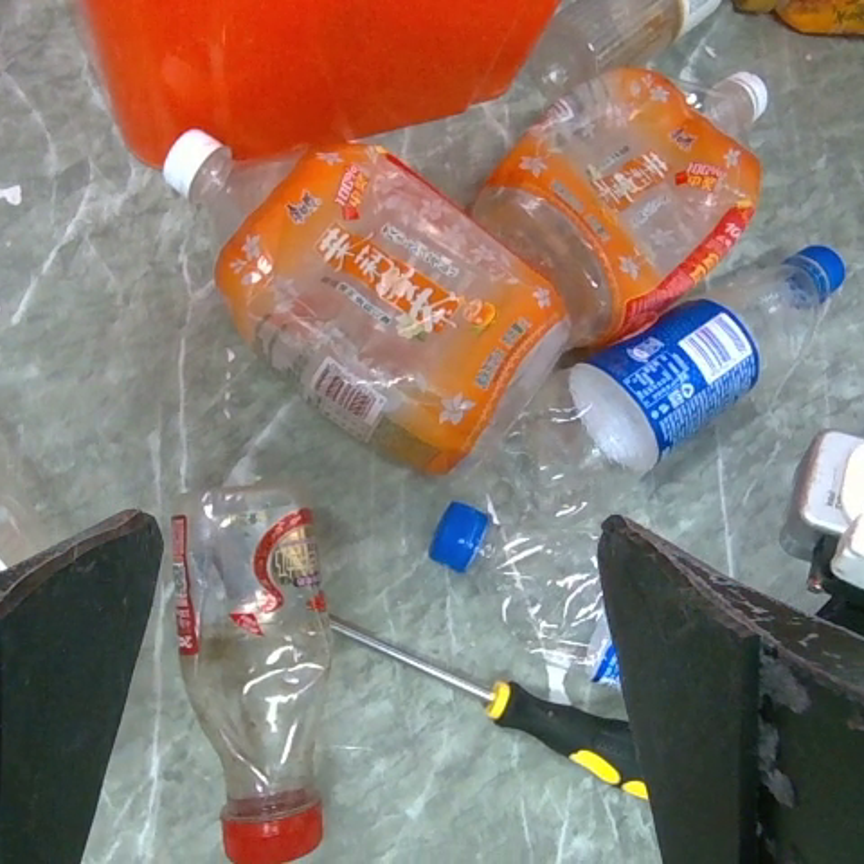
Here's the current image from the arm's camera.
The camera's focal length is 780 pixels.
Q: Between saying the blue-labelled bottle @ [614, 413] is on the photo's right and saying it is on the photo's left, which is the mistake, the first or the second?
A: the second
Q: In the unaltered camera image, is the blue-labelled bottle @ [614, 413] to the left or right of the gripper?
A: right
